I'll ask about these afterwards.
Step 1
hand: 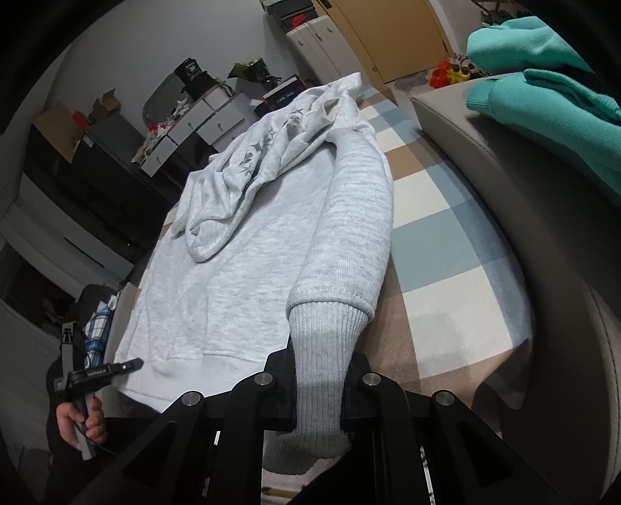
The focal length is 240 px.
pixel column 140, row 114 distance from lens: 137.3 cm
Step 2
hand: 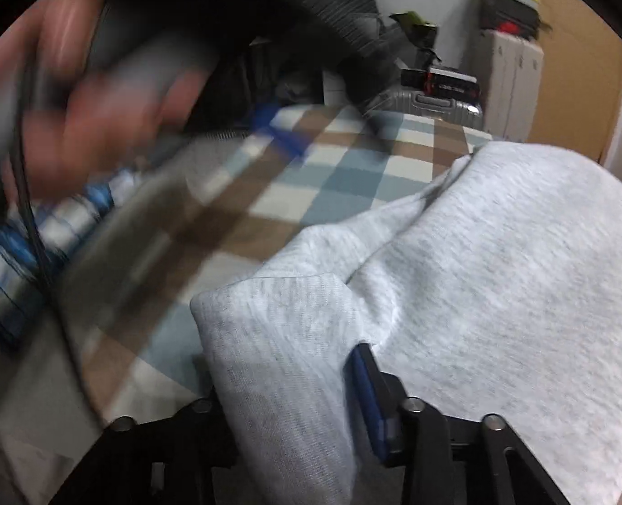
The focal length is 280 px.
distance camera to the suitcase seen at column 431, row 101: 100.1 cm
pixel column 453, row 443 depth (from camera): 6.0 cm
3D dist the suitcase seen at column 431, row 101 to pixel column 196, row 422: 129.7 cm
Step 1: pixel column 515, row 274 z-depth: 13.0 cm
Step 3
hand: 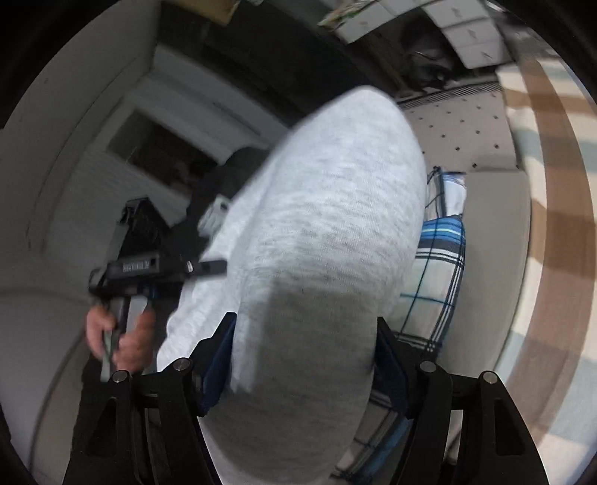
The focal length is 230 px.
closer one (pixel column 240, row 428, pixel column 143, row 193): pixel column 240, row 428
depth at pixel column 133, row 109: 179.0 cm
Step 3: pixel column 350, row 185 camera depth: 12.4 cm
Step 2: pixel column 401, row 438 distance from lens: 6.5 cm
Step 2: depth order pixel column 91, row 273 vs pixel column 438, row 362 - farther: pixel column 91, row 273
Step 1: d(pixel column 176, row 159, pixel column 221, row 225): 195.0 cm
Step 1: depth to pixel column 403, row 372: 14.0 cm
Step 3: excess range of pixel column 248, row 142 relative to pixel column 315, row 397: 231.9 cm
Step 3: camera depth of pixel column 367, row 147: 13.1 cm
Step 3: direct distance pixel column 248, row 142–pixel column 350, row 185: 271.9 cm
